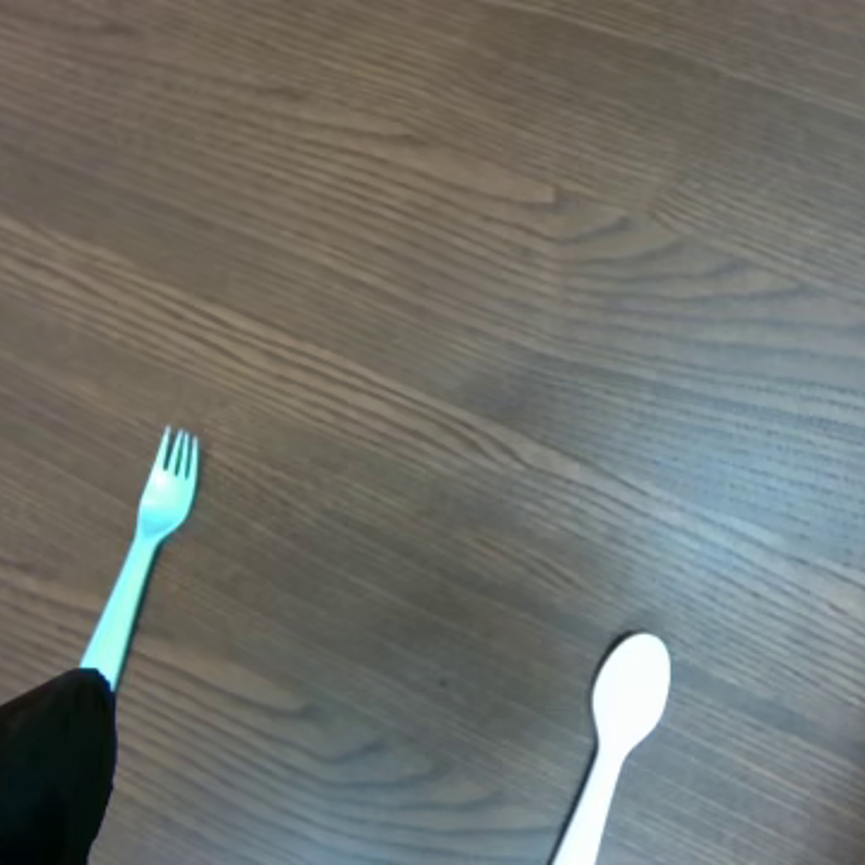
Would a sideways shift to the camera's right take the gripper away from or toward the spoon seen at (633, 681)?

toward

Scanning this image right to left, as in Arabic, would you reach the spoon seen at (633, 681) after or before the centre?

before

